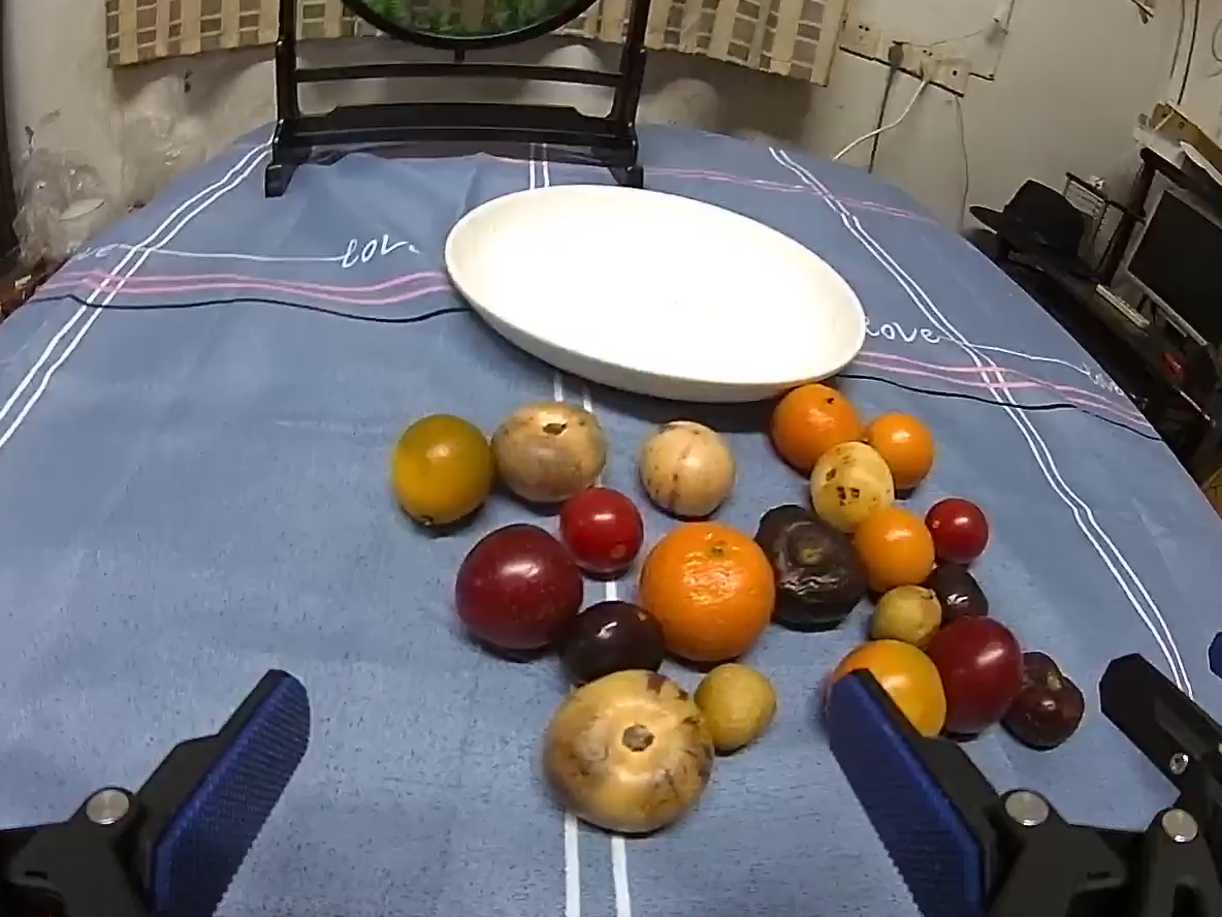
For reaching the tan fruit located at (625, 748), does the red tomato located at (603, 529) go up or down in the picture? Format: JSON
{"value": "down"}
Quick one: is the red tomato located at (603, 529) farther from the lens than the white plate located at (637, 291), or closer? Format: JSON
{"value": "closer"}
Measured from the large orange located at (706, 579), is the white plate located at (637, 291) up or down in the camera frame? Format: JSON
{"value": "up"}
For the white plate located at (637, 291) to reach the large orange located at (706, 579), which depth direction relative to the camera is needed: farther or closer? Format: JSON
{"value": "closer"}
With the gripper camera view in mind, would the large orange located at (706, 579) be narrower than 1.7 centimetres? Format: JSON
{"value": false}
